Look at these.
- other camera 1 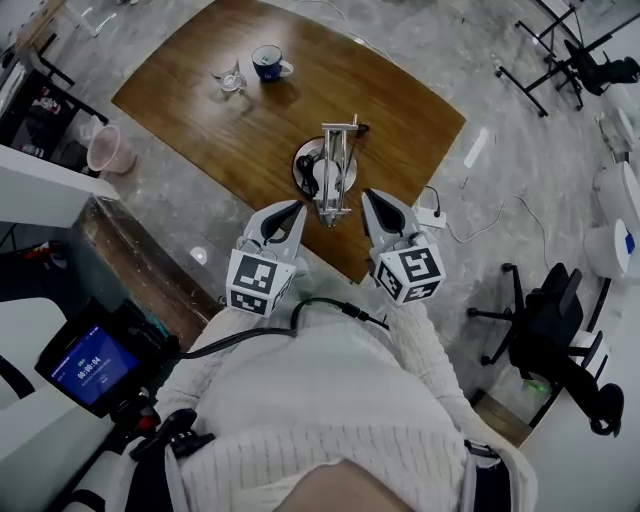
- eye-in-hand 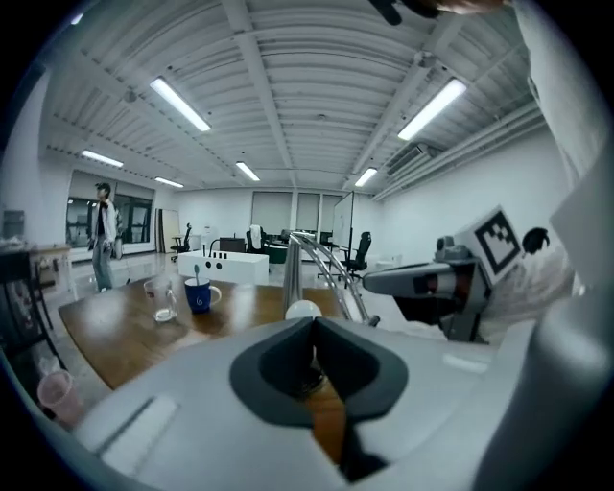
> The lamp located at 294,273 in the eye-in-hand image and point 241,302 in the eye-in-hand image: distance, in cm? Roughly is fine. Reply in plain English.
They're about 35 cm apart.
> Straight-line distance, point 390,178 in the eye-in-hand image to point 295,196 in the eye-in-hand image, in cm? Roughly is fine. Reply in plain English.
approx 273 cm
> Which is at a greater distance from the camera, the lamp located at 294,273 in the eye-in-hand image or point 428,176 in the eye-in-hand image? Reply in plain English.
It's point 428,176 in the eye-in-hand image.
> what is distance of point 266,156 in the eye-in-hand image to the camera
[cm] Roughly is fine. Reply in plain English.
Roughly 309 cm from the viewpoint.
